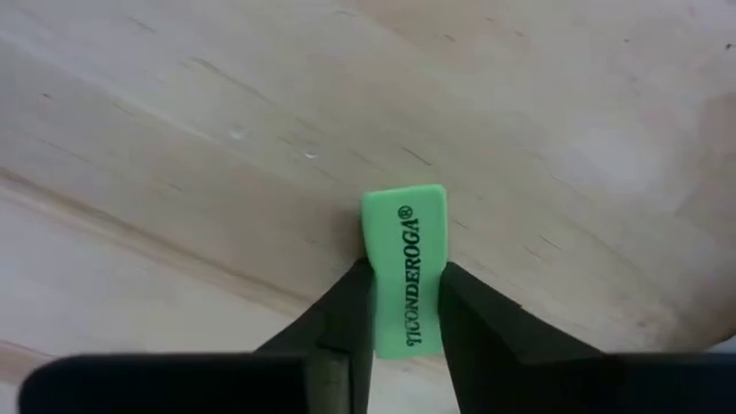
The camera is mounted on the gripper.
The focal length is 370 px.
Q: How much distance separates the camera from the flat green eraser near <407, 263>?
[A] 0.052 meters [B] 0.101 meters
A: B
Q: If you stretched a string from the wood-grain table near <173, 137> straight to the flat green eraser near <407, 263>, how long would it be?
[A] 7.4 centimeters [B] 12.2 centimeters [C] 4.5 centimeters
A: A
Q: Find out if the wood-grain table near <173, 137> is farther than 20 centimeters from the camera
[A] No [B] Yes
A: A
